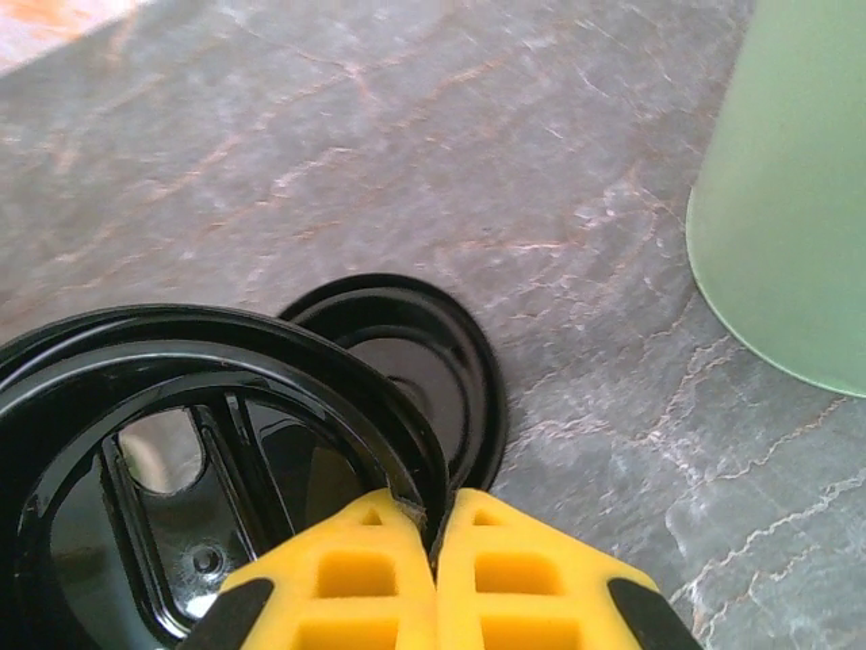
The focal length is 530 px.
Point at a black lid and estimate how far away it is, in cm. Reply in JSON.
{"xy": [398, 324], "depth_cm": 18.4}
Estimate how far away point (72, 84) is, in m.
0.296
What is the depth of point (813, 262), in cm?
11.1
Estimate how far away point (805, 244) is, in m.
0.110
